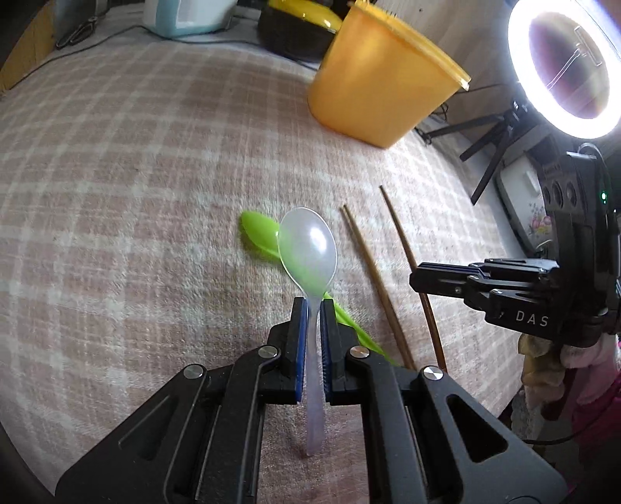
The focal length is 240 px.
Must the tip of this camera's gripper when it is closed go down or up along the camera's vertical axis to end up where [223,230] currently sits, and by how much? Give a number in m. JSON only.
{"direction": "up", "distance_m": 0.044}

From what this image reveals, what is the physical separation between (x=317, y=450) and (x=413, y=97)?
0.303 meters

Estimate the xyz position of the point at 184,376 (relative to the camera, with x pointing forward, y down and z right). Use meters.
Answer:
(0.060, 0.042, -0.041)

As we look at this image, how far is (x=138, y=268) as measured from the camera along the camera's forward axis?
0.369 feet

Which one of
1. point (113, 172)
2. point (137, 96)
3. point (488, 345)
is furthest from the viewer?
point (488, 345)

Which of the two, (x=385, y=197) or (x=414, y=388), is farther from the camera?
(x=385, y=197)

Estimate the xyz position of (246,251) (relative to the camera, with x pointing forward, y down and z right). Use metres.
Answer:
(0.148, 0.004, -0.041)

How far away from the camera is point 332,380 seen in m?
0.068

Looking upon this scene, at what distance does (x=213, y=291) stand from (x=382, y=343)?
124 mm

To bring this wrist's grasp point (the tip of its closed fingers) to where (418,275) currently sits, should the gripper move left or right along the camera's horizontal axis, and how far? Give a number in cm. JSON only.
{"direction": "right", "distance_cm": 7.8}

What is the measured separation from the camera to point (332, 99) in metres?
0.208

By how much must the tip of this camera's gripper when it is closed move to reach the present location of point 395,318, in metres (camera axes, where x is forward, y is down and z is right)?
(0.044, 0.023, 0.066)

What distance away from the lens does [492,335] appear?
0.775 feet

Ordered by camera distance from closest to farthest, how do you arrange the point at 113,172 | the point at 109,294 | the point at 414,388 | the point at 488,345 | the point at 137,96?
the point at 414,388
the point at 109,294
the point at 113,172
the point at 137,96
the point at 488,345

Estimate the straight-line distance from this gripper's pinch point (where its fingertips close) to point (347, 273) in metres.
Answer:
0.054

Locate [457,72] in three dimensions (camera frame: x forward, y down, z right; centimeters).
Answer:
(14.8, -16.2, 13.7)

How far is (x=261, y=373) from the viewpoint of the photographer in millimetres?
68

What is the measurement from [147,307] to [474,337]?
310 mm

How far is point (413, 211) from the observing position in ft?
0.801

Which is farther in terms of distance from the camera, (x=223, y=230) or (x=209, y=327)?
(x=223, y=230)

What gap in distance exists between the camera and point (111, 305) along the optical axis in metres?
0.097

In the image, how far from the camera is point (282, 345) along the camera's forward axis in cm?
8.3

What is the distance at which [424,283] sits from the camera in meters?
0.157

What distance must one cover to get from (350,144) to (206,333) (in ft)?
0.745

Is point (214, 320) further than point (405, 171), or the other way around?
point (405, 171)

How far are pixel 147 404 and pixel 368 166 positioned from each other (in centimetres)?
25.7

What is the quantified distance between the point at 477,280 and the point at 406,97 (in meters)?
0.180
